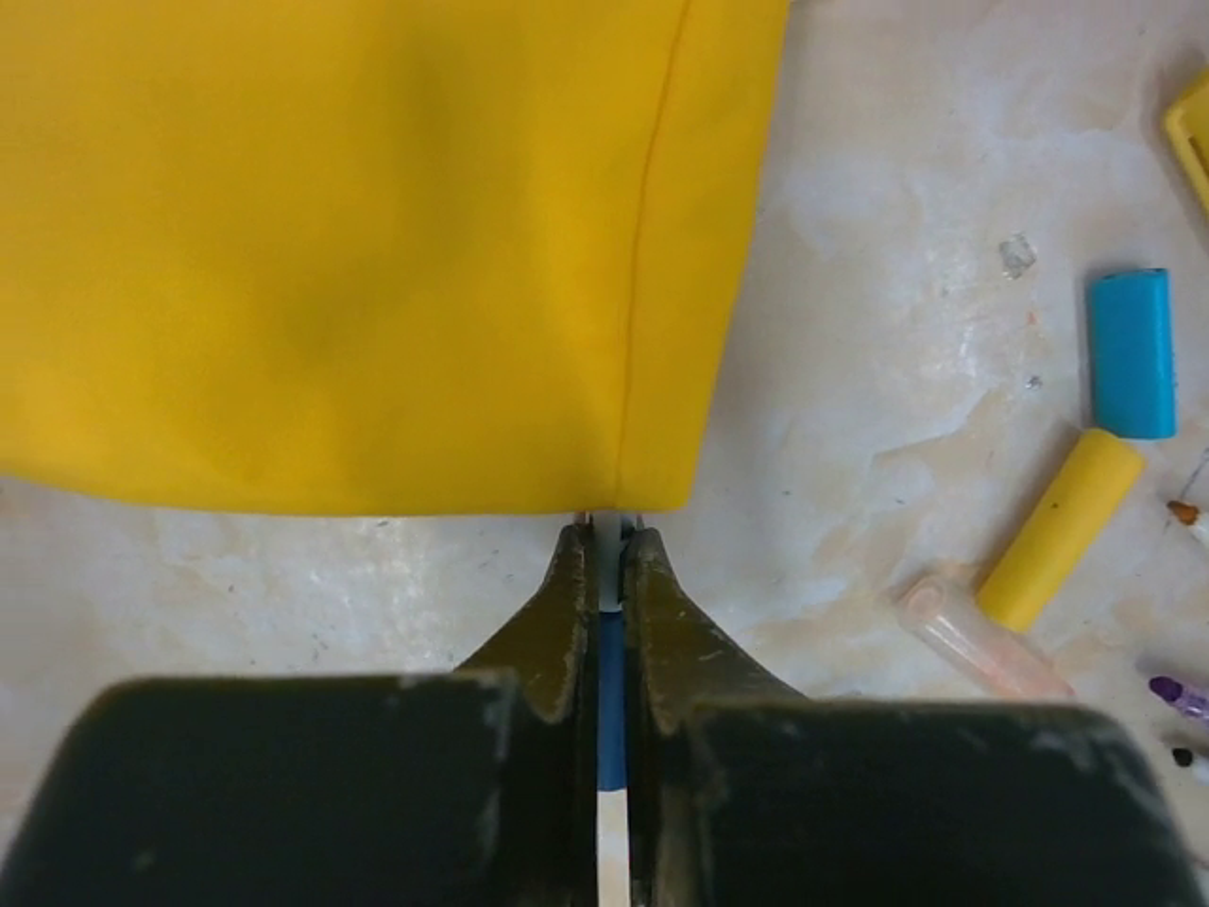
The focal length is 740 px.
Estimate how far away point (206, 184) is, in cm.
12.4
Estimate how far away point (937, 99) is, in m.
0.132
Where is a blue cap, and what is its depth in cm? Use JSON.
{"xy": [1126, 307], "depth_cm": 13.2}
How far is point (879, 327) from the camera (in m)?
0.142
